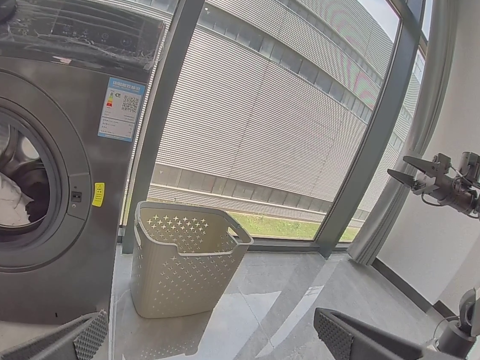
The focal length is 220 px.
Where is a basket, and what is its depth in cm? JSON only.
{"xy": [182, 258], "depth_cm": 63.0}
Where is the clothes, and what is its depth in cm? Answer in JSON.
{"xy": [3, 198], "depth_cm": 49.4}
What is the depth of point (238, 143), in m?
1.101
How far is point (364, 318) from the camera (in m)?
1.033
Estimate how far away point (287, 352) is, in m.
0.733
